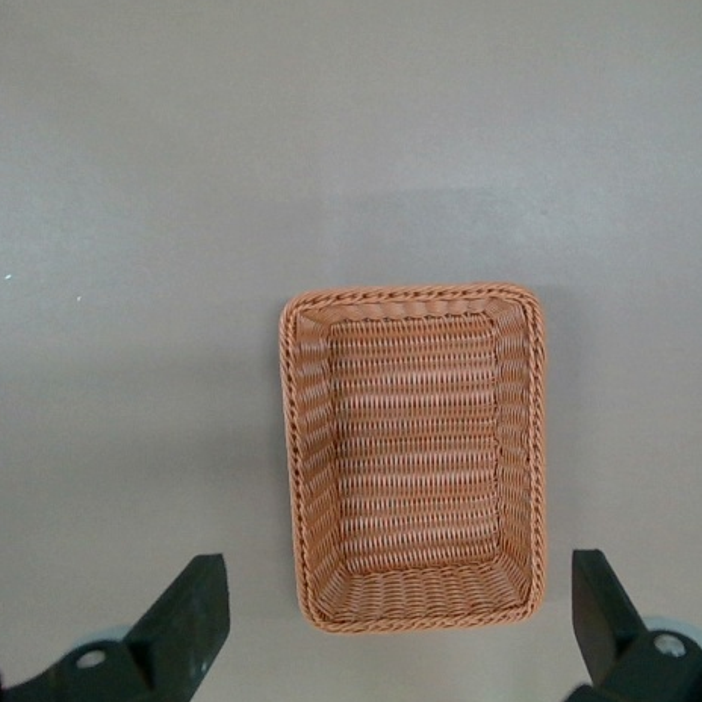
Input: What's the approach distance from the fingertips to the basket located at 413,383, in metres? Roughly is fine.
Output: 0.44 m.
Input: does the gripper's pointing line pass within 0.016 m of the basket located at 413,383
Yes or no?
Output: No.
